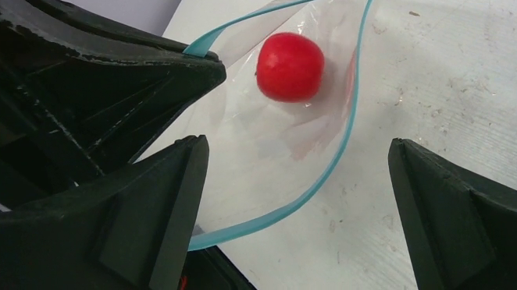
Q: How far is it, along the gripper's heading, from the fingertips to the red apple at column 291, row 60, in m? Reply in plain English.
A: The remaining forward travel before the fingers are even with the red apple at column 291, row 60 is 0.170m.
